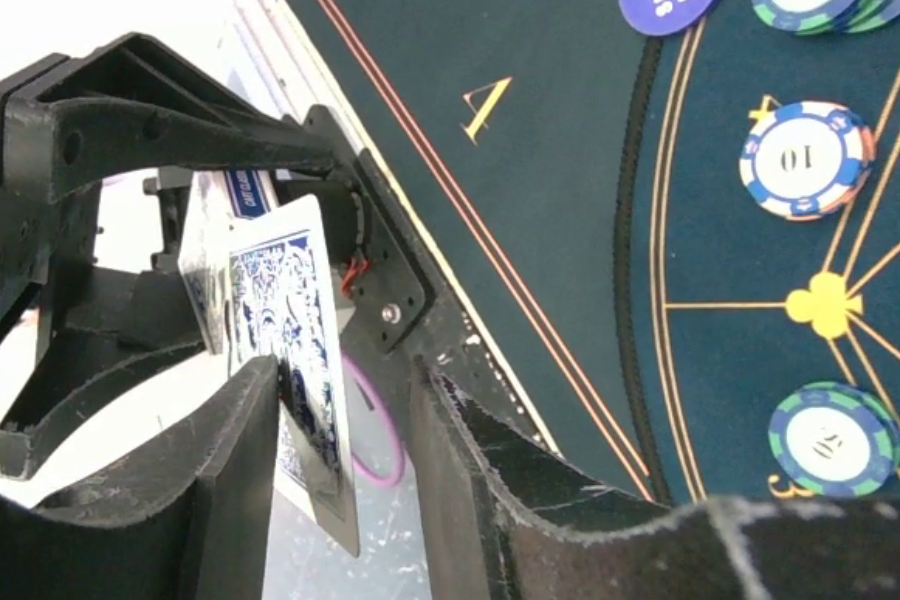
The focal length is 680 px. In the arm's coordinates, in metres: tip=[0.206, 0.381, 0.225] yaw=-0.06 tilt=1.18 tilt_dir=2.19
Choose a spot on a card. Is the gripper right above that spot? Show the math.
Card: pixel (281, 278)
Spot straight below the gripper: (784, 351)
Offset right in the image ≈ -0.020 m
Offset up in the image ≈ 0.029 m
Image right, in the arm's axes = (cos(yaw), sin(yaw)) = (cos(-0.06), sin(-0.06)) = (0.998, -0.060)
Image up, in the arm's axes = (-sin(yaw), cos(yaw)) = (0.060, 0.998)
Move = offset right × image right + offset up × image up = -0.020 × (0.998, -0.060) + 0.029 × (0.060, 0.998) = (-0.018, 0.030) m
New position = tip + move = (0.206, 0.381) + (-0.018, 0.030) = (0.188, 0.411) m
Distance to move = √((-0.018)² + 0.030²) = 0.035 m
Lined up (within 0.02 m)? 0.035 ≥ 0.02, so no
